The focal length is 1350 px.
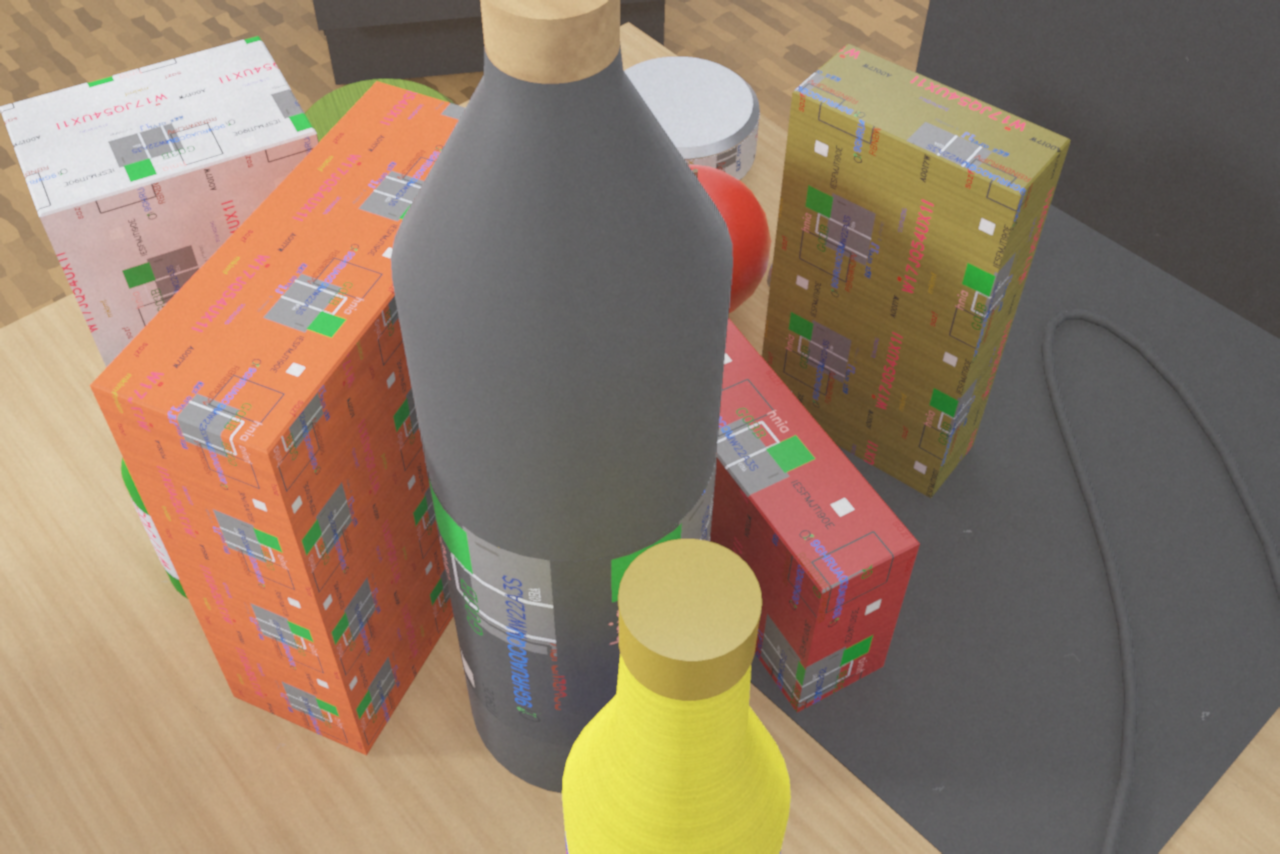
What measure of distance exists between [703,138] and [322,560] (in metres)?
0.354

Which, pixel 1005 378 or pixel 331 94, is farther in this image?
pixel 1005 378

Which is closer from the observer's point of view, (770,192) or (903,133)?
(903,133)

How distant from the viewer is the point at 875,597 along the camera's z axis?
1.572 ft

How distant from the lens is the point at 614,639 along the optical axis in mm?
416

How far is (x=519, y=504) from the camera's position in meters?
0.361

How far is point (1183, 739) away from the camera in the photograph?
514 mm

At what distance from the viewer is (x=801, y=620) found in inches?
18.84

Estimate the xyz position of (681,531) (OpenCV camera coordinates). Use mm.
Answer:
(12, 31, 394)

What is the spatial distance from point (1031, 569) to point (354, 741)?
283 mm

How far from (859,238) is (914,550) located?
124 millimetres

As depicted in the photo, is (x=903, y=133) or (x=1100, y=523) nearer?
(x=903, y=133)

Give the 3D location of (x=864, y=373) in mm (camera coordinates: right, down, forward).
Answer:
(93, -22, 560)

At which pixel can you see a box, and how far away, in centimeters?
[299,435], 37.9 centimeters

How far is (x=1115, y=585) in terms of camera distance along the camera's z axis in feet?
1.812

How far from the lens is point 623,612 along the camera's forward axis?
28.0cm

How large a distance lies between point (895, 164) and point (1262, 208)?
544 mm

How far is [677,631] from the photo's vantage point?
27.7 cm
